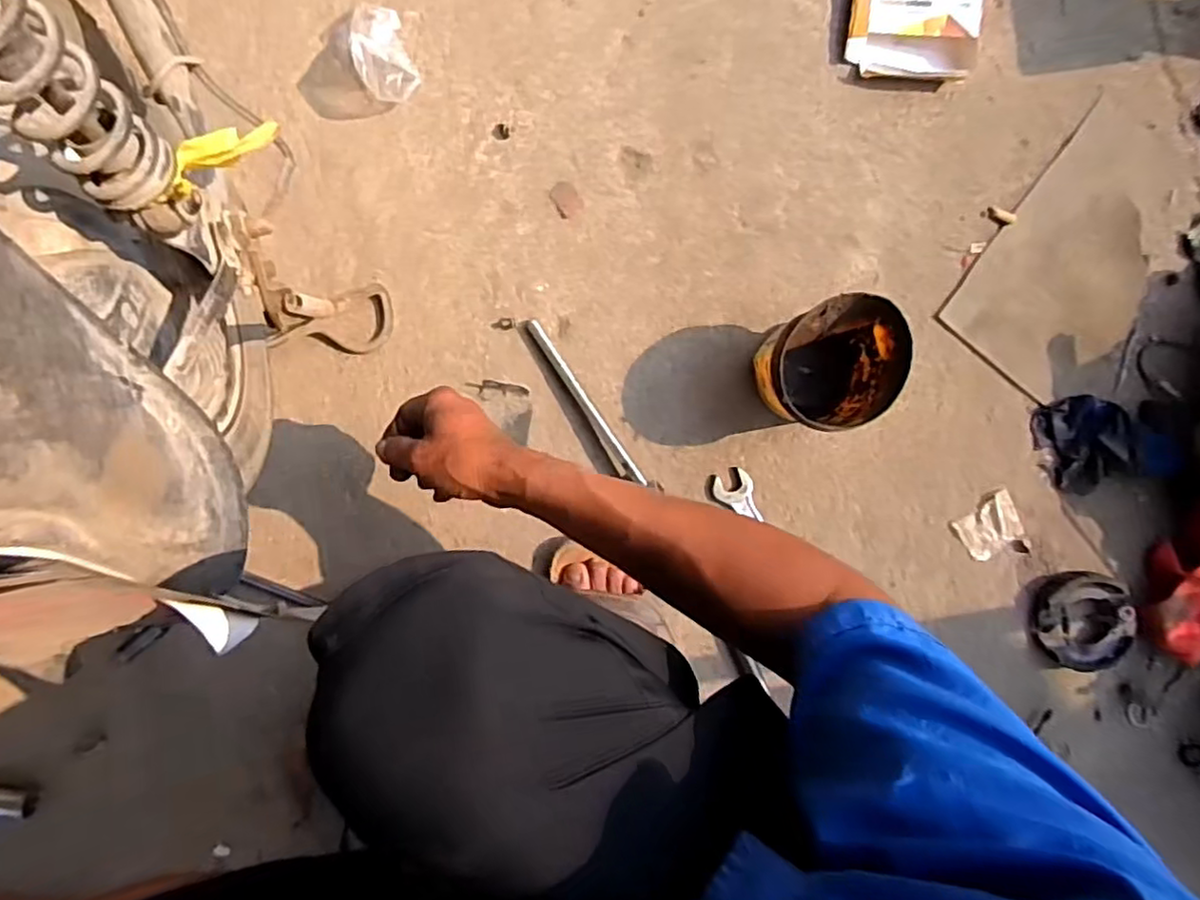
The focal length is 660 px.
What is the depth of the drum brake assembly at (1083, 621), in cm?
73.3
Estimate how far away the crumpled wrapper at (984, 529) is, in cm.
73.3
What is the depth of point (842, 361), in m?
0.608
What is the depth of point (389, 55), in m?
0.618
